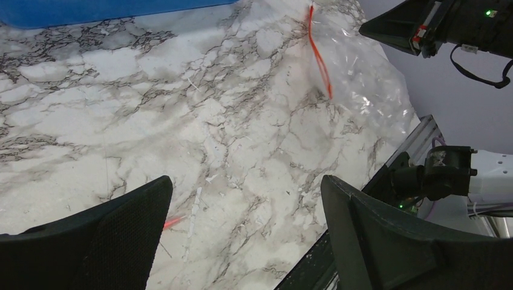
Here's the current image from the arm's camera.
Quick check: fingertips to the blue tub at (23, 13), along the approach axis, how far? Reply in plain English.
Around 187 mm to go.
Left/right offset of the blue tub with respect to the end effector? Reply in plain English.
223 mm to the left, more or less.
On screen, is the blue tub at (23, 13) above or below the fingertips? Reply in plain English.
In the picture, the blue tub at (23, 13) is above the fingertips.
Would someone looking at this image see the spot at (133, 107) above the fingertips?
Yes.
